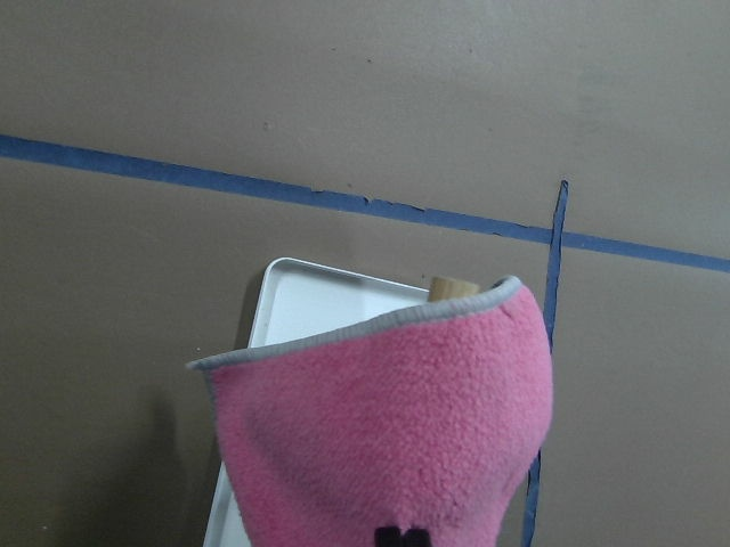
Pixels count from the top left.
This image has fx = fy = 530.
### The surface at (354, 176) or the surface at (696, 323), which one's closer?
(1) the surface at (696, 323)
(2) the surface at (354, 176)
2

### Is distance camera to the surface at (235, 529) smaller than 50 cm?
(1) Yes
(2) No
1

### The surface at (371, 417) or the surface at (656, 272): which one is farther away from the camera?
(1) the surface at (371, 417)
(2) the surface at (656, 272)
2

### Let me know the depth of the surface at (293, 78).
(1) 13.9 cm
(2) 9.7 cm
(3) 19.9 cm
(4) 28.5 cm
4

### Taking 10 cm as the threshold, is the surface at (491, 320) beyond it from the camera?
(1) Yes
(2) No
1

